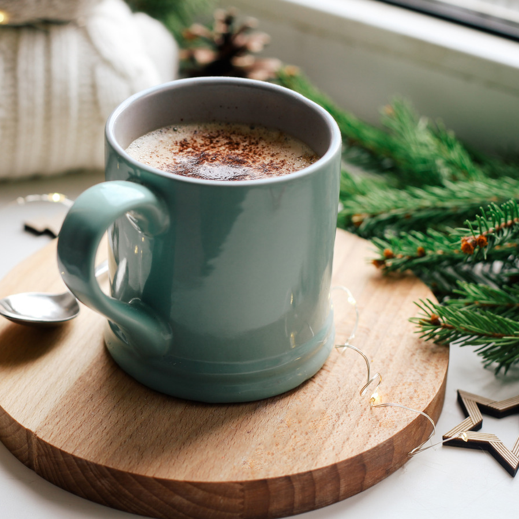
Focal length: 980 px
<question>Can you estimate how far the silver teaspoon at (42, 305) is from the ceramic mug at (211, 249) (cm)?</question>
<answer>Roughly 9.5 cm.</answer>
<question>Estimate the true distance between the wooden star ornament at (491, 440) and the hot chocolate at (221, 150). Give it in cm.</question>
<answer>approx 14.4 cm</answer>
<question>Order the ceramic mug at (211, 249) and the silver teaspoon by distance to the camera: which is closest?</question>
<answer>Pretty sure it's the ceramic mug.</answer>
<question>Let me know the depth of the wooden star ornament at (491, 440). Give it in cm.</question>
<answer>I'd estimate 35.4 cm.</answer>
